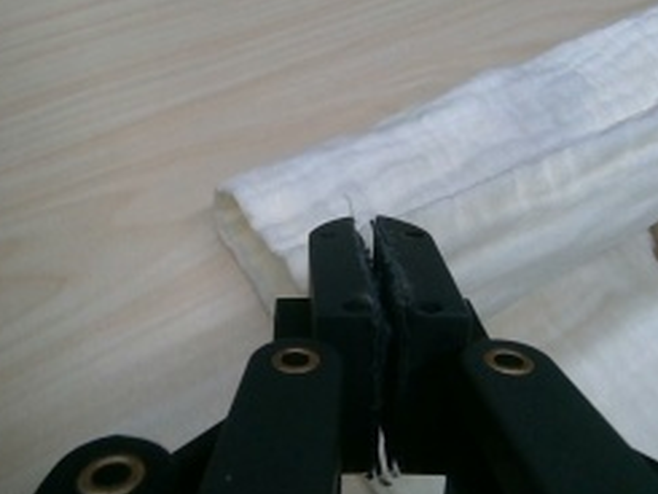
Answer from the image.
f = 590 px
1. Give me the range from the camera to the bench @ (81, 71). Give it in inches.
About 8.8 inches.
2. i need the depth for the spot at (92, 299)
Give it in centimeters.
About 16.9 centimeters.
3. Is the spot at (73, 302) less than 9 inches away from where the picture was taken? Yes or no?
Yes.
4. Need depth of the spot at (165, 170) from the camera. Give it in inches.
About 7.7 inches.
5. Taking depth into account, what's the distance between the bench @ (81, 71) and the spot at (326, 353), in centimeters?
About 19.5 centimeters.
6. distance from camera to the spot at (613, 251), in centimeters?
About 17.7 centimeters.
